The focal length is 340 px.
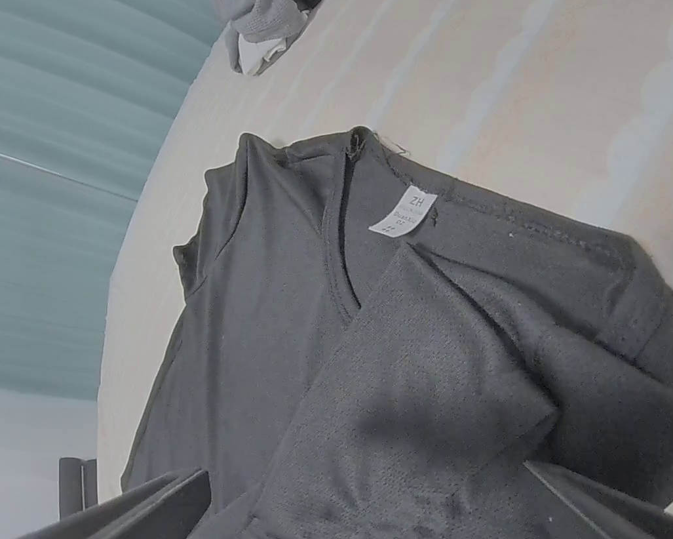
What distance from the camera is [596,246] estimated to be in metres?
0.09

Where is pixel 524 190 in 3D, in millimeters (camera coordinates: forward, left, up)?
(122, -73, 32)

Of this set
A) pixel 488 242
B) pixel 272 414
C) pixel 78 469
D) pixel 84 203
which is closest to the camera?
pixel 488 242

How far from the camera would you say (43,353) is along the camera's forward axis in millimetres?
1742

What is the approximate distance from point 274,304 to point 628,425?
20.2 cm

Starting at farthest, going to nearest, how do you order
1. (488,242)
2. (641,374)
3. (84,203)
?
(84,203)
(488,242)
(641,374)

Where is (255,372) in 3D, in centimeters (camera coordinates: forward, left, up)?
(22.4, 5.7, -7.0)

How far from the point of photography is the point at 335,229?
196mm

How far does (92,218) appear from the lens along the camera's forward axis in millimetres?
1498

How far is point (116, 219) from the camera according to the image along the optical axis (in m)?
1.56

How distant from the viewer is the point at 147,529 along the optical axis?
57 millimetres

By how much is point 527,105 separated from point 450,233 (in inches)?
2.71

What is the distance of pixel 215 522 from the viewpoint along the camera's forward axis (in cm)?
21.1

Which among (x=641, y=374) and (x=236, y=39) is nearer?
(x=641, y=374)

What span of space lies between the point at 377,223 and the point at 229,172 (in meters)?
0.26

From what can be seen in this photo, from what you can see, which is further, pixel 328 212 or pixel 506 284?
pixel 328 212

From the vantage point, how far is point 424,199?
154mm

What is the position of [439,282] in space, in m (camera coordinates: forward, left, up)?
(0.131, -0.041, -0.005)

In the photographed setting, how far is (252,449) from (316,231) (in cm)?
14.8

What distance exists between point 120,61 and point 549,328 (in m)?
1.76

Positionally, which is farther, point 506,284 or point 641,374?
point 506,284

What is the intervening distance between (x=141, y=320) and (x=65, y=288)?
1.51 meters

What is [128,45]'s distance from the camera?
1186 mm
